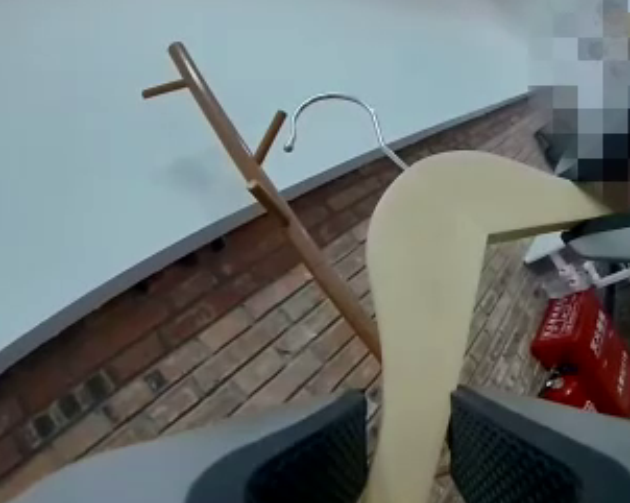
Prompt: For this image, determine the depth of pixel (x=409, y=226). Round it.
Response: 10 cm

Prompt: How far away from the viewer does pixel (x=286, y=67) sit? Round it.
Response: 88 cm

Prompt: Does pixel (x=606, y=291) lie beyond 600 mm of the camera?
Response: yes

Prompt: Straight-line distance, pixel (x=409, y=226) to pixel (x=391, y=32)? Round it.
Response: 153 cm

